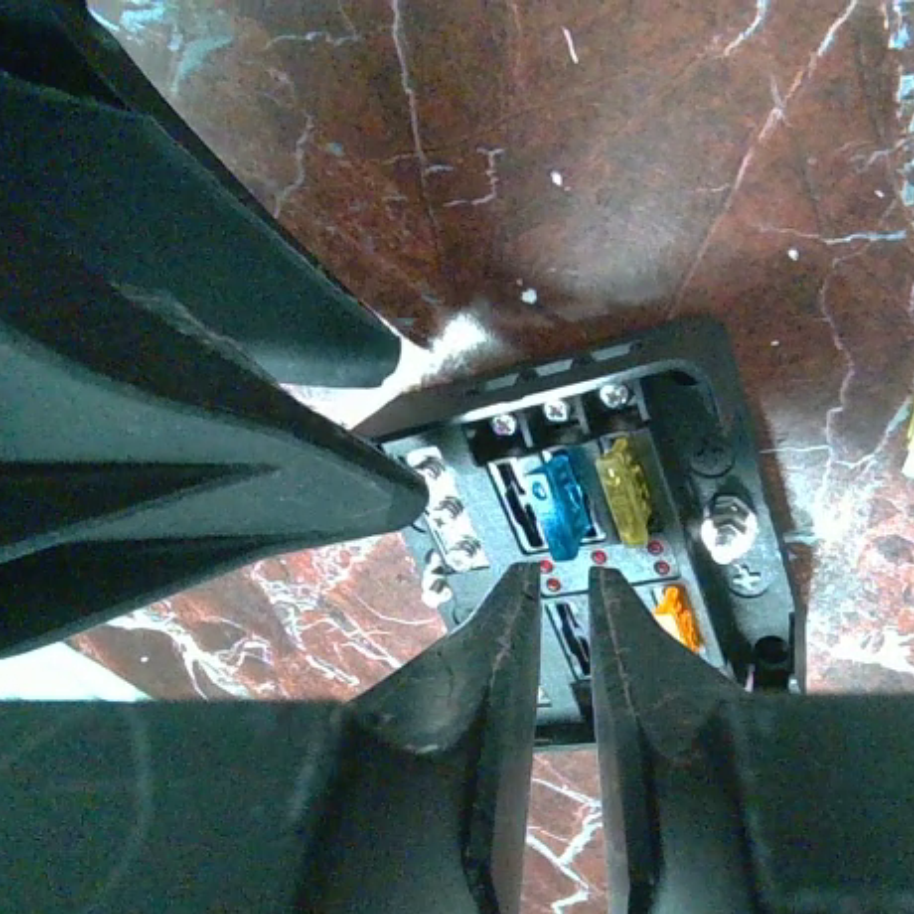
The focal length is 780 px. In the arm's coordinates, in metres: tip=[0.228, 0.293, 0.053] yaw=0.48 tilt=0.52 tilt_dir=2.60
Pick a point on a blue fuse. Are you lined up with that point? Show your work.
Blue fuse: pixel (557, 497)
Where the gripper would land: (557, 549)
Offset right in the image ≈ 0.000 m
Offset up in the image ≈ 0.011 m
Image right, in the arm's axes = (cos(yaw), sin(yaw)) = (cos(0.48), sin(0.48)) = (0.887, 0.462)
Image up, in the arm's axes = (-sin(yaw), cos(yaw)) = (-0.462, 0.887)
Move = offset right × image right + offset up × image up = 0.000 × (0.887, 0.462) + 0.011 × (-0.462, 0.887) = (-0.005, 0.010) m
Target = tip + move = (0.228, 0.293) + (-0.005, 0.010) = (0.223, 0.303) m
Length of the move = √((-0.005)² + 0.010²) = 0.011 m
Lined up (within 0.02 m)? 0.011 < 0.02, so yes
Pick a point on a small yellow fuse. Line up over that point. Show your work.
Small yellow fuse: pixel (676, 610)
Where the gripper would land: (557, 549)
Offset right in the image ≈ 0.025 m
Offset up in the image ≈ -0.013 m
Image right, in the arm's axes = (cos(yaw), sin(yaw)) = (cos(0.48), sin(0.48)) = (0.887, 0.462)
Image up, in the arm's axes = (-sin(yaw), cos(yaw)) = (-0.462, 0.887)
Move = offset right × image right + offset up × image up = 0.025 × (0.887, 0.462) + (-0.013) × (-0.462, 0.887) = (0.028, 0.000) m
Target = tip + move = (0.228, 0.293) + (0.028, 0.000) = (0.256, 0.293) m
Length of the move = √(0.028² + 0.000²) = 0.028 m
Already lined up (within 0.02 m)? 0.028 ≥ 0.02, so no
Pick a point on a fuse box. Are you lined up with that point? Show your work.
Fuse box: pixel (610, 456)
Where the gripper would land: (557, 549)
Offset right in the image ≈ 0.011 m
Offset up in the image ≈ 0.021 m
Image right, in the arm's axes = (cos(yaw), sin(yaw)) = (cos(0.48), sin(0.48)) = (0.887, 0.462)
Image up, in the arm's axes = (-sin(yaw), cos(yaw)) = (-0.462, 0.887)
Move = offset right × image right + offset up × image up = 0.011 × (0.887, 0.462) + 0.021 × (-0.462, 0.887) = (0.000, 0.024) m
Target = tip + move = (0.228, 0.293) + (0.000, 0.024) = (0.228, 0.317) m
Length of the move = √(0.000² + 0.024²) = 0.024 m
Lined up (within 0.02 m)? 0.024 ≥ 0.02, so no
